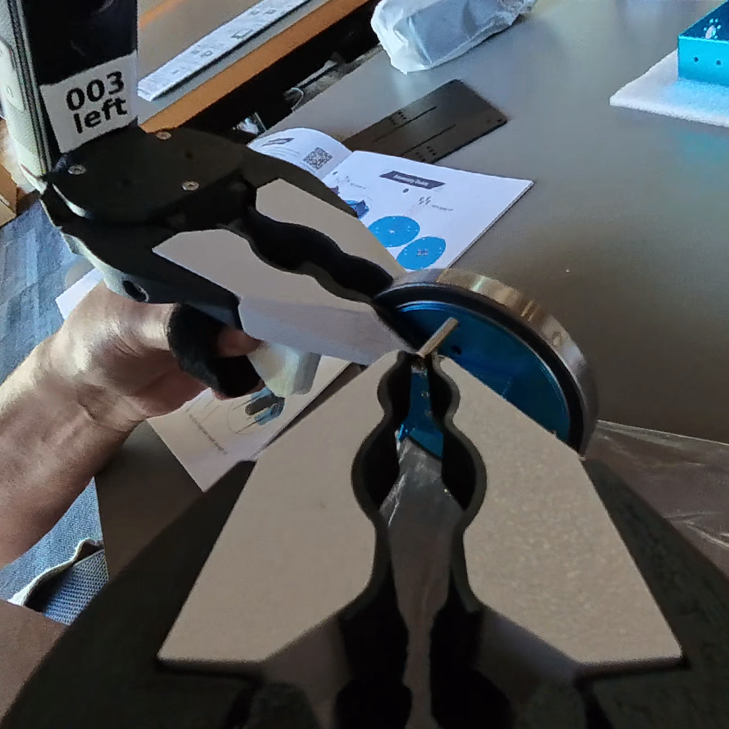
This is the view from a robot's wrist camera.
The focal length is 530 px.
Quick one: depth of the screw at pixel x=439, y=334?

Roughly 168 millimetres from the viewpoint.

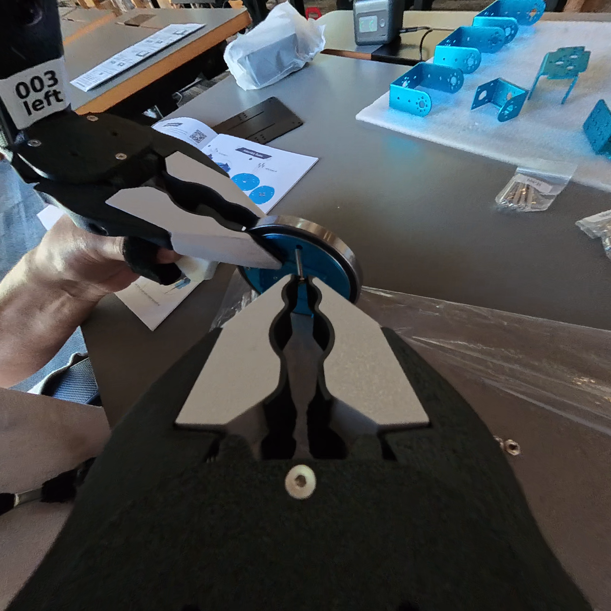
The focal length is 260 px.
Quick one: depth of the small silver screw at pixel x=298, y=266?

Roughly 156 millimetres from the viewpoint.

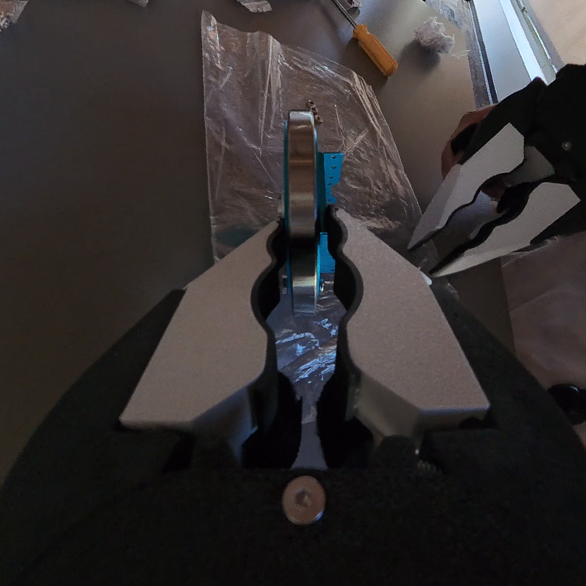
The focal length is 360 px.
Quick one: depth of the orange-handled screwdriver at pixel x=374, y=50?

Roughly 361 millimetres from the viewpoint.

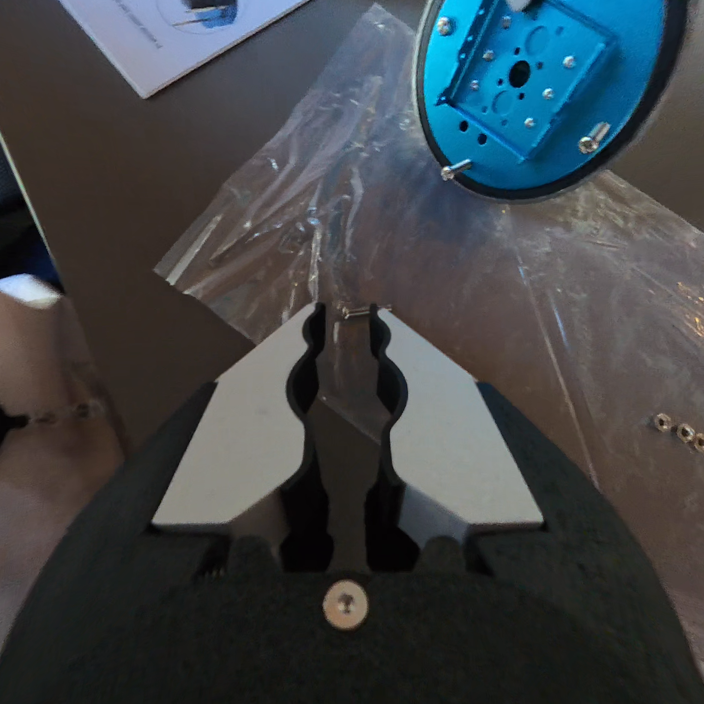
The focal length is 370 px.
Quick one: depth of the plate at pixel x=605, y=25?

Roughly 116 millimetres from the viewpoint.

